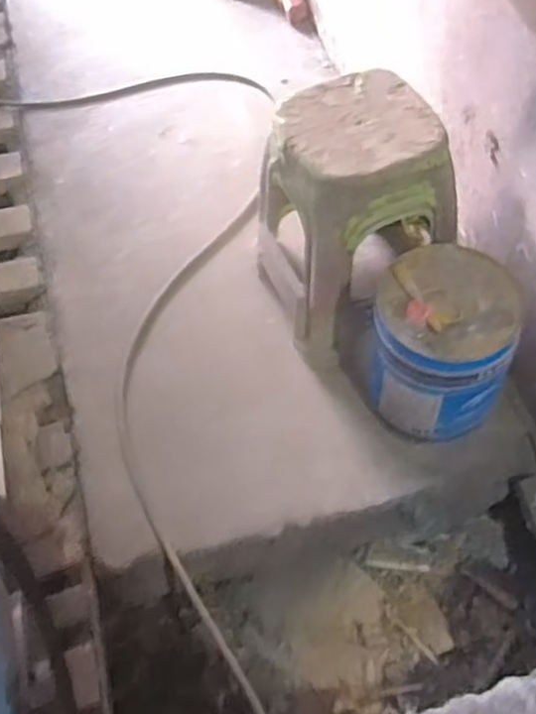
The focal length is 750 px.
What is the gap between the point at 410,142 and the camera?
53.29 inches

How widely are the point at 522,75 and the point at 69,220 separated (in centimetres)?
122.4

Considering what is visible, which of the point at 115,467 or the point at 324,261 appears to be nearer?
the point at 324,261

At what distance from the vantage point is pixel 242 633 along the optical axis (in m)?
1.658

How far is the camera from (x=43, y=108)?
233.4 centimetres

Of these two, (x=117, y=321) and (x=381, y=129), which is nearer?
(x=381, y=129)

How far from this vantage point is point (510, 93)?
1.312 metres

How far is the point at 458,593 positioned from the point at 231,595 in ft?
1.689

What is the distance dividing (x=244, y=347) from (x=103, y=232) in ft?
1.821

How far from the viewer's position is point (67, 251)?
1958mm

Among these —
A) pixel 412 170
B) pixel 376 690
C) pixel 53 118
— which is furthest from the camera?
pixel 53 118

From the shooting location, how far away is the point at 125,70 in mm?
2428

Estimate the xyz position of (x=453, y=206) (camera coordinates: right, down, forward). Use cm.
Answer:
(37.8, -30.7, 151.0)

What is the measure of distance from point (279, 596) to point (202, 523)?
1.006ft

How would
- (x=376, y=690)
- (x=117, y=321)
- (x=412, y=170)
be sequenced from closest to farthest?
1. (x=412, y=170)
2. (x=376, y=690)
3. (x=117, y=321)

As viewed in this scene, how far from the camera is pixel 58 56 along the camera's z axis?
2455 mm

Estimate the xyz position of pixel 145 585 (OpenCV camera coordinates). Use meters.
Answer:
(-0.255, 0.475, 1.595)

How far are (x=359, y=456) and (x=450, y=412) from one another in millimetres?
229

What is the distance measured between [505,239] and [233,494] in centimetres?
77.3

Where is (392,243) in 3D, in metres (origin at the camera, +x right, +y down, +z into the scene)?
(0.309, -0.282, 1.845)

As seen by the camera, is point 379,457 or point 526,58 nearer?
point 526,58

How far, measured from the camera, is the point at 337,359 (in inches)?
68.61

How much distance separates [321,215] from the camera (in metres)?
1.403
